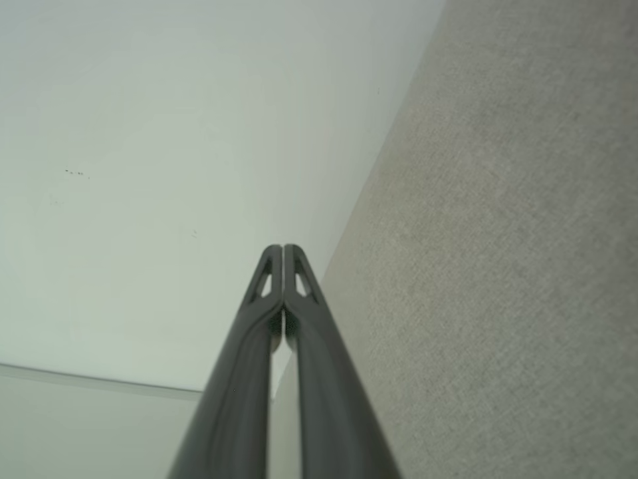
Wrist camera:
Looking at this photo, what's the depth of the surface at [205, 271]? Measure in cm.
Approx. 72.9 centimeters.
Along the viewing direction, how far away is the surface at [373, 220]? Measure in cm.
Approx. 38.4 centimeters.
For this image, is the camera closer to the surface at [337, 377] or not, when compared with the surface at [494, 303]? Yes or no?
Yes.
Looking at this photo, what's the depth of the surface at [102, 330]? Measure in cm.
Approx. 80.2 centimeters.
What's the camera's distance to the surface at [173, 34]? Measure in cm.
Approx. 47.2 centimeters.
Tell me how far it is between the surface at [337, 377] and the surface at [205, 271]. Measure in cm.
Approx. 71.9 centimeters.
